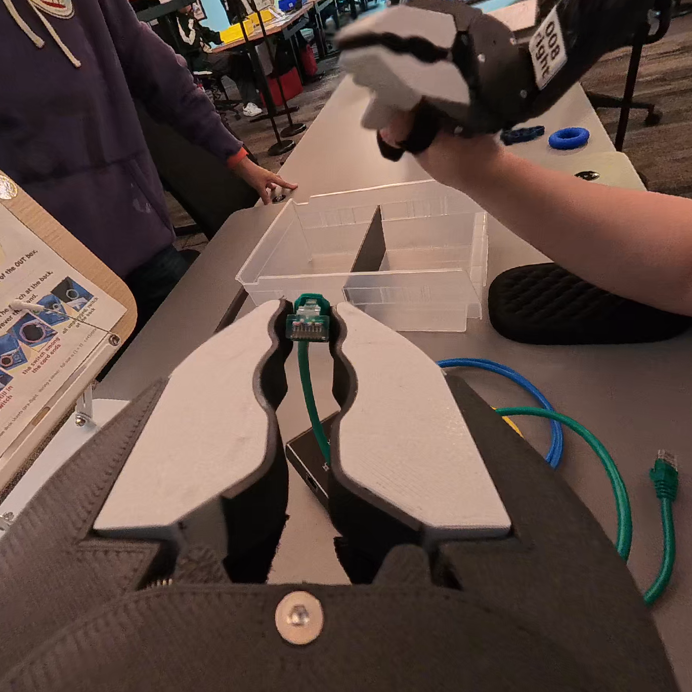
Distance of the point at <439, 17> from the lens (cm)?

27.1cm

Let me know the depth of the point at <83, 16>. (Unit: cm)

62.3cm

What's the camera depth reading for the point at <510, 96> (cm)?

29.1cm

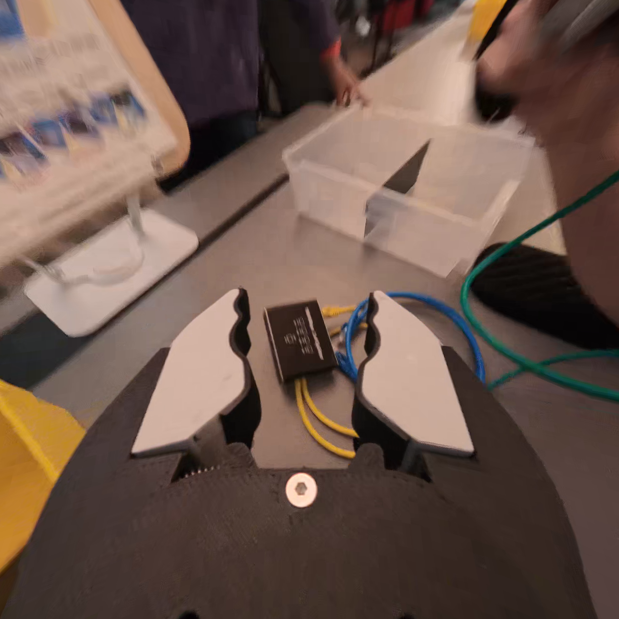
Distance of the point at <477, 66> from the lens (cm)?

16.8cm

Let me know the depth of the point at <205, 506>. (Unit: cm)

4.8cm

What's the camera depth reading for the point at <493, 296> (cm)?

32.4cm

